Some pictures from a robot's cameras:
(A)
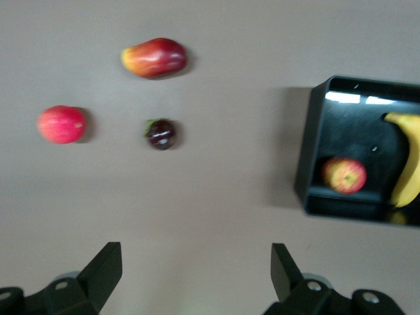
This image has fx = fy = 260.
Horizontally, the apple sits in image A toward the right.
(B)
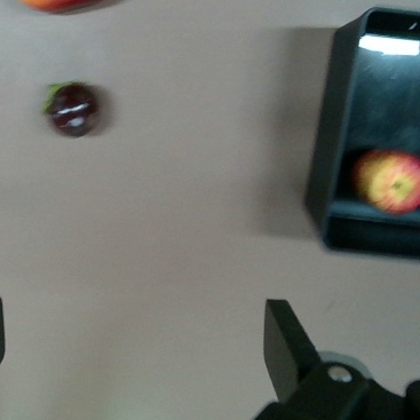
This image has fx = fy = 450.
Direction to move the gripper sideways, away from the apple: left.
